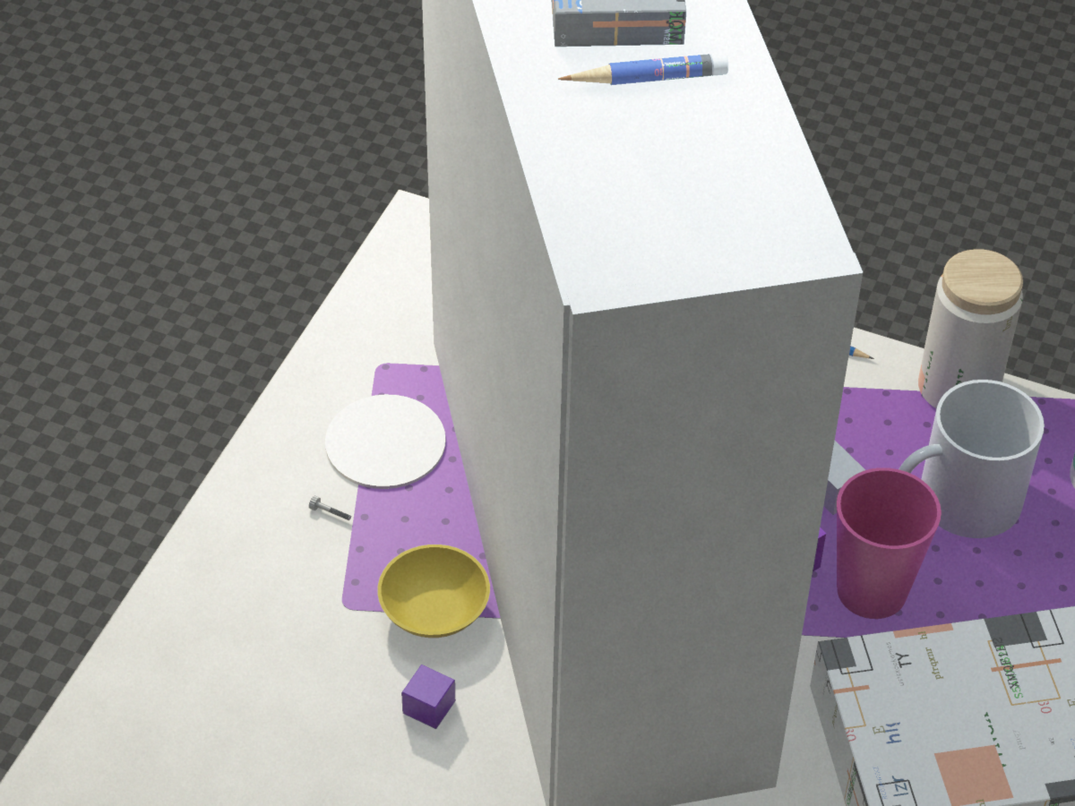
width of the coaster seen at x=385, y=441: 0.1 m.
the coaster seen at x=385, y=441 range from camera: 2.0 m.
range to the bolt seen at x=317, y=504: 1.9 m.
